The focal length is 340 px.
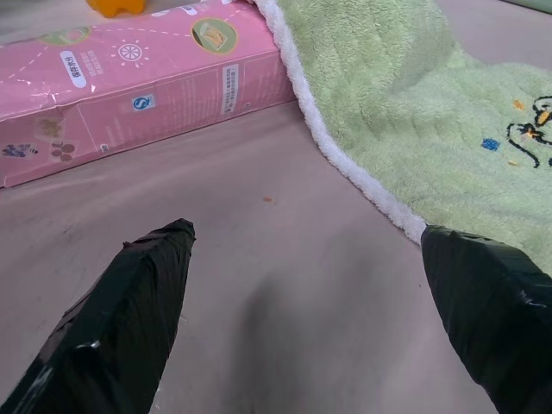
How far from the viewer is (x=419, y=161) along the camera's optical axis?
0.191 metres

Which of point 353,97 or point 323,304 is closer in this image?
point 323,304

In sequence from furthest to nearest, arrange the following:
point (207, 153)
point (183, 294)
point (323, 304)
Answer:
1. point (207, 153)
2. point (323, 304)
3. point (183, 294)

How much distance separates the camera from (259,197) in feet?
0.568

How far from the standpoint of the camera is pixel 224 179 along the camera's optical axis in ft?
0.592

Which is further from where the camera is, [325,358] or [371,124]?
[371,124]

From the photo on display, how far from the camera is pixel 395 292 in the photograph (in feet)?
0.463

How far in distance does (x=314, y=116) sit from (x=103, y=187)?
125mm

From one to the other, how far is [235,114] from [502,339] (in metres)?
0.183

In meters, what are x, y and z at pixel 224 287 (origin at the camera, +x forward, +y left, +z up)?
(0.140, 0.020, -0.033)

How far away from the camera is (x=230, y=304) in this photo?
0.445ft

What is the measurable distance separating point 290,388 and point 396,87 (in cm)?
18.8

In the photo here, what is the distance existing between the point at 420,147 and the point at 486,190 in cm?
4.2

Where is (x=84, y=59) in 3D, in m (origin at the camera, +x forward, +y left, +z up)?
(0.158, 0.089, 0.070)

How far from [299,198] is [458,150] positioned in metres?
0.103

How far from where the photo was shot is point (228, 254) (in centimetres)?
15.0

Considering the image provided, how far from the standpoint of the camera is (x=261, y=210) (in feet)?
0.550

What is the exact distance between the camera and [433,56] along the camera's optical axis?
238mm

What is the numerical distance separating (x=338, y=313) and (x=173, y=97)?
136 millimetres

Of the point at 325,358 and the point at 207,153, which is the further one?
the point at 207,153

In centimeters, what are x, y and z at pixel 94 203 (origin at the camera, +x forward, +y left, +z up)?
(16.6, 8.8, 0.2)

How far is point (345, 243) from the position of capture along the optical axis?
0.513ft

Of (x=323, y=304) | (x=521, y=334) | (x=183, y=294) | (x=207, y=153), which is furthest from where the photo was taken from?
(x=207, y=153)
